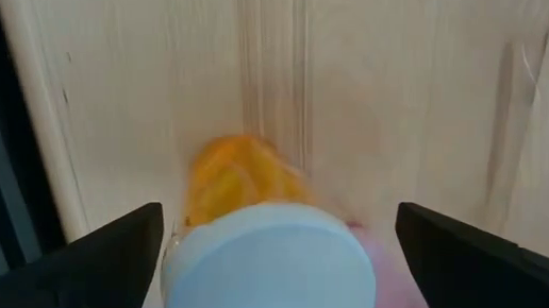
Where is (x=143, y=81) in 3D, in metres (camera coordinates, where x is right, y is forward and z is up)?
(-0.045, 0.116, 0.025)

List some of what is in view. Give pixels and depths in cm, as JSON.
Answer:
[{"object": "wide amber medicine bottle", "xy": [262, 255], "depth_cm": 6.5}]

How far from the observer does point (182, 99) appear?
120 millimetres

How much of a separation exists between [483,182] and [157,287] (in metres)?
0.151

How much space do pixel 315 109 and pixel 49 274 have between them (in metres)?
0.098

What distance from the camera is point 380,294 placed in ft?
0.557

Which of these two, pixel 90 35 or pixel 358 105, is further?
pixel 358 105

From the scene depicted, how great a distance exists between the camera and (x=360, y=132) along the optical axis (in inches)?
5.38

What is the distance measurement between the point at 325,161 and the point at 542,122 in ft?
0.313

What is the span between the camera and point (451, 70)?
0.440 feet

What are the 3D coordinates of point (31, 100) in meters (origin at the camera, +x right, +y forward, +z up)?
(-0.083, 0.112, 0.018)

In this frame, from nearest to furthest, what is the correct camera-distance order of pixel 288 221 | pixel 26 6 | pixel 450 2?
1. pixel 288 221
2. pixel 26 6
3. pixel 450 2

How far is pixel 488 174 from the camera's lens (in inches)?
6.11

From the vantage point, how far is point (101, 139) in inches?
4.73

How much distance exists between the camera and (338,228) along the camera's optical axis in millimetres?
69

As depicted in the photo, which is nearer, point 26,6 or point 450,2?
point 26,6

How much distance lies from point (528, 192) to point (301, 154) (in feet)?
0.365

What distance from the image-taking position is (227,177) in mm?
119
